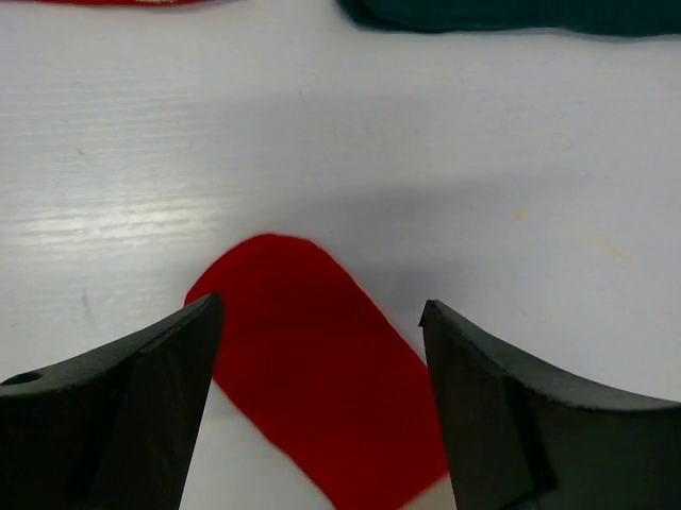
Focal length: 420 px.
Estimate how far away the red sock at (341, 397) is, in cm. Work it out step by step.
Physical size ≈ 15.1 cm
Edge pixels: (221, 257), (421, 490)
Apparent size = √((421 − 221)² + (490 − 257)²) = 307 px
Depth = focal length × physical size ÷ apparent size = 420 × 15.1 ÷ 307 = 20.7 cm
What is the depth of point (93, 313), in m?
0.18
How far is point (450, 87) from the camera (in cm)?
20.6
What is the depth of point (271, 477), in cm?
20.4
